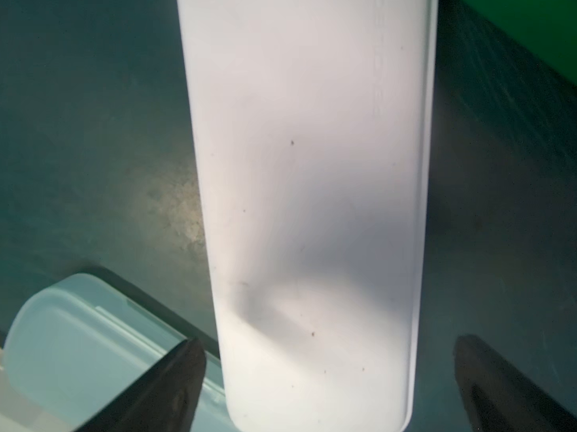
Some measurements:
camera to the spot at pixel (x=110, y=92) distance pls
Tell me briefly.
The estimated depth of the spot at pixel (x=110, y=92) from the camera is 138 mm.
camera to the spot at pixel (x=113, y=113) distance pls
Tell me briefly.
The estimated depth of the spot at pixel (x=113, y=113) from the camera is 140 mm.
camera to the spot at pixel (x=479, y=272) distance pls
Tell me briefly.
The estimated depth of the spot at pixel (x=479, y=272) from the camera is 123 mm.
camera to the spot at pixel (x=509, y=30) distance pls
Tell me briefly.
The estimated depth of the spot at pixel (x=509, y=30) from the camera is 94 mm.
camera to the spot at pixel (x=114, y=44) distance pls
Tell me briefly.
The estimated depth of the spot at pixel (x=114, y=44) from the camera is 132 mm.
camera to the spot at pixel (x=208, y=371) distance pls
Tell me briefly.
The estimated depth of the spot at pixel (x=208, y=371) from the camera is 153 mm.
